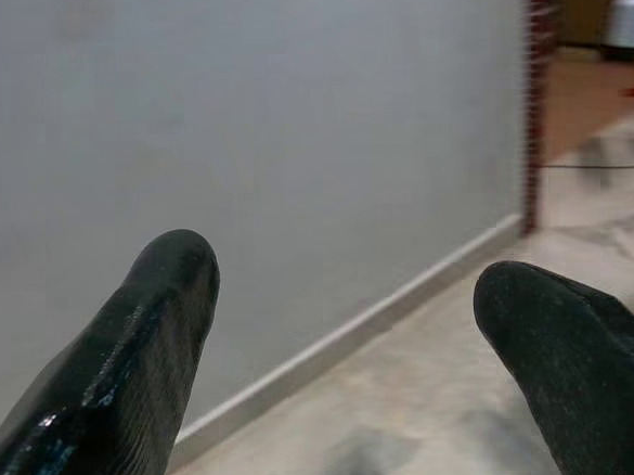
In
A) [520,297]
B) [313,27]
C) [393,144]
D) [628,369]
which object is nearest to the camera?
[628,369]

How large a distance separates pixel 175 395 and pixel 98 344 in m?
0.021

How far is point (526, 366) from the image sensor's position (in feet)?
0.282

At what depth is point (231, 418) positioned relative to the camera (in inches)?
37.35

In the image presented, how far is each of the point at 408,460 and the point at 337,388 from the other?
0.220 m

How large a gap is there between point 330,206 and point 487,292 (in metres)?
0.784

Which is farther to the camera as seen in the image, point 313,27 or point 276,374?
point 276,374

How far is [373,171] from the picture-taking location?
903 millimetres

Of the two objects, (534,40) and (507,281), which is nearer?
(507,281)

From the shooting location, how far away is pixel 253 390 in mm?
954

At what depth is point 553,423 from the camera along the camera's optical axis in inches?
3.03

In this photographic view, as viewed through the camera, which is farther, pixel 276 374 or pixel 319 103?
pixel 276 374

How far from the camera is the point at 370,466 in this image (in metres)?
0.847

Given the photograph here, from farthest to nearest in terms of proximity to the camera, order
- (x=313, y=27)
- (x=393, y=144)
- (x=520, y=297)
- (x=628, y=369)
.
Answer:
(x=393, y=144), (x=313, y=27), (x=520, y=297), (x=628, y=369)

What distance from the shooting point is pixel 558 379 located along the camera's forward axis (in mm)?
75

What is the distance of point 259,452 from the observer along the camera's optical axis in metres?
0.916

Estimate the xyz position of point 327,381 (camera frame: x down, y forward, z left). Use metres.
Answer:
(0.334, 1.019, -0.025)

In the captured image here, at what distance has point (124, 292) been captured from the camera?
0.073 meters

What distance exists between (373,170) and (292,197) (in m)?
0.184

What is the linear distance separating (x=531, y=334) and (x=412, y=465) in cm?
87.0

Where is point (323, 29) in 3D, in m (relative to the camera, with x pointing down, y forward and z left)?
(-0.368, 0.786, -0.011)

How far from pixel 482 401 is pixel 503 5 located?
0.816m

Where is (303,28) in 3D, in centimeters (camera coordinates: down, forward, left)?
(-36.5, 77.5, 2.3)
